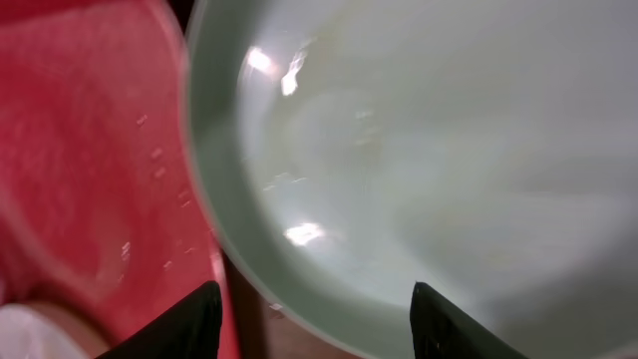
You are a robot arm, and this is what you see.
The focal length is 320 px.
Am I, at my fingertips, closer than 4 centimeters to the glossy round plate at [415, 126]? (yes/no) No.
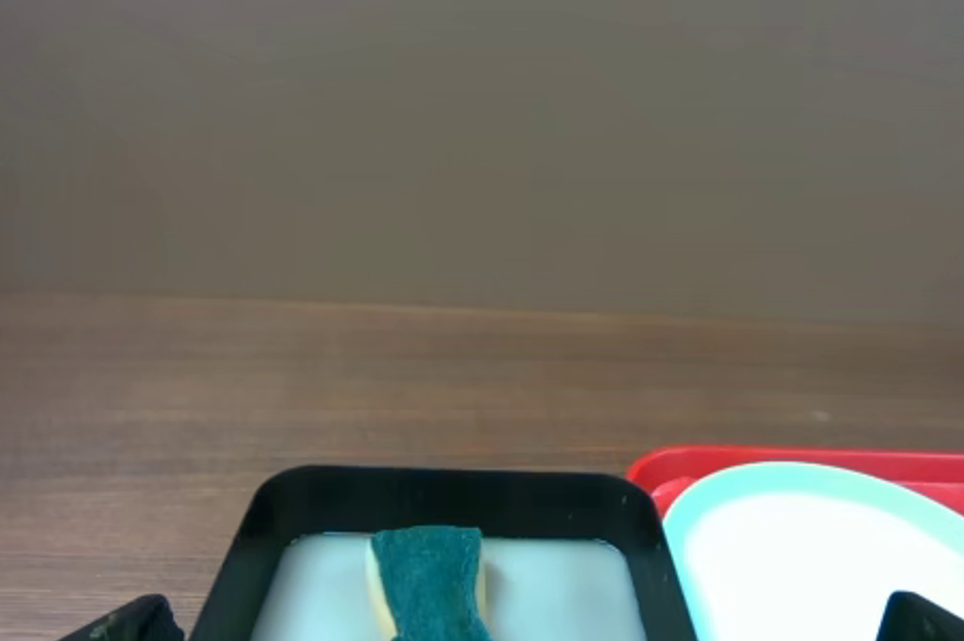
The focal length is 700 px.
Am I, at my fingertips, closer than 14 centimeters to the glossy round plate at [802, 537]? (yes/no) No.
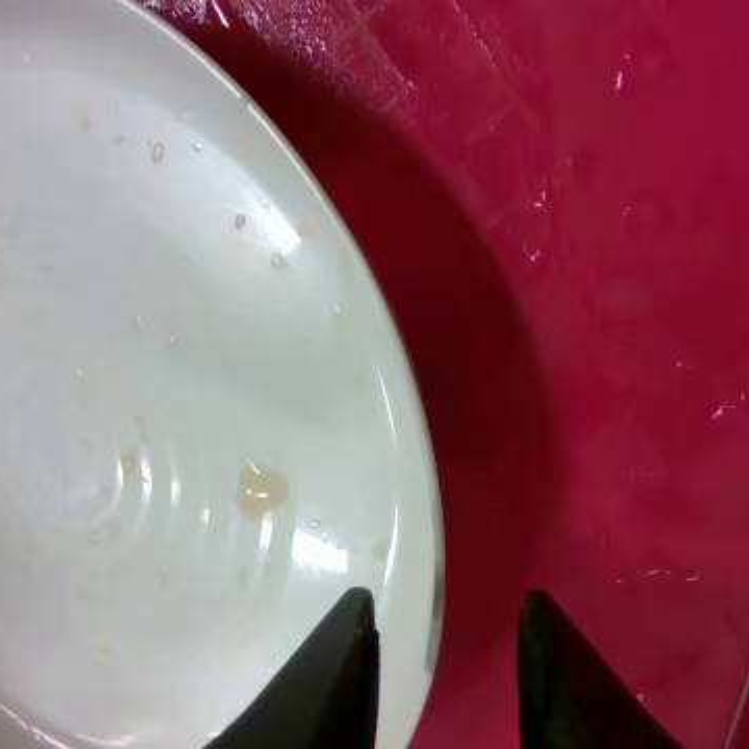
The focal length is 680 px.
Am I, at my fingertips, closer than 4.1 centimeters to the glossy round plate at [113, 469]? (yes/no) No.
